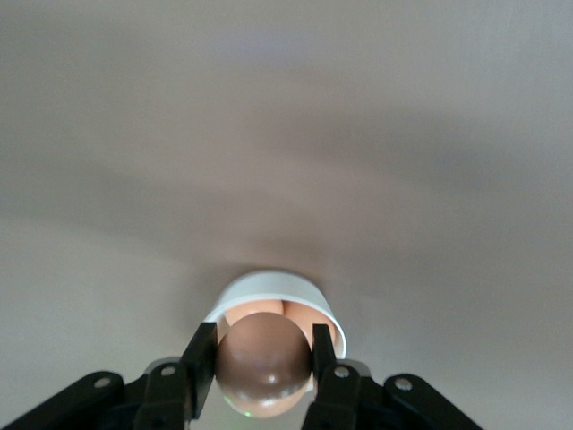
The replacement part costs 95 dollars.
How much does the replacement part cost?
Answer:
The replacement part costs 95 dollars.
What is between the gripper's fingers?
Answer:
A smooth, brownish egg-shaped object is between the fingers.
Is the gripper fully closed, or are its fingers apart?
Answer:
Fingers apart
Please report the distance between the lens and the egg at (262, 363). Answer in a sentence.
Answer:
Relative to the camera, the egg at (262, 363) sits at a depth of 135 millimeters.
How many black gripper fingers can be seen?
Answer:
Two
